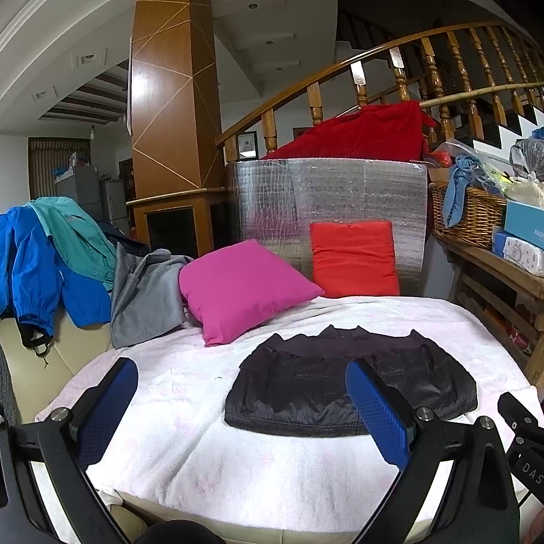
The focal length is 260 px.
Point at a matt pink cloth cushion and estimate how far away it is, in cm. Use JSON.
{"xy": [238, 286], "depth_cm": 82.3}
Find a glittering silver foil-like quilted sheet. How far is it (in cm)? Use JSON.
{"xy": [282, 195], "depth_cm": 125.3}
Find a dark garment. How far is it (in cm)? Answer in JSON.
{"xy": [289, 390], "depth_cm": 46.4}
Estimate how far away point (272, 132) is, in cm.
119.8
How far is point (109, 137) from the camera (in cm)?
449.0
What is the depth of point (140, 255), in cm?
104.3
